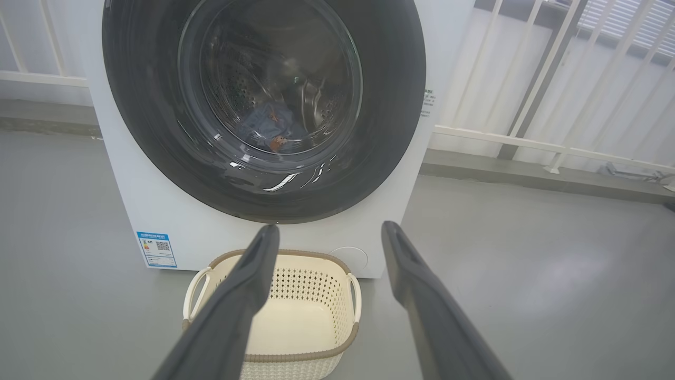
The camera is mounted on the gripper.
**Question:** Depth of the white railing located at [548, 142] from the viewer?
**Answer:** Approximately 141.4 centimetres

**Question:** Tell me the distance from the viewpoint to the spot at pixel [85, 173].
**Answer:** Approximately 92.1 centimetres

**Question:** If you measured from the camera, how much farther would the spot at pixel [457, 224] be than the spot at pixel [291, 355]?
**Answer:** Approximately 62.6 centimetres

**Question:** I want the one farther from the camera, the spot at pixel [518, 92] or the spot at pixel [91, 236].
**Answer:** The spot at pixel [518, 92]

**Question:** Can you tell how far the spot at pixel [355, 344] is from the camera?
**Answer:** Approximately 53.7 centimetres

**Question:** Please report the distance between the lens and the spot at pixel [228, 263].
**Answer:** Approximately 51.8 centimetres

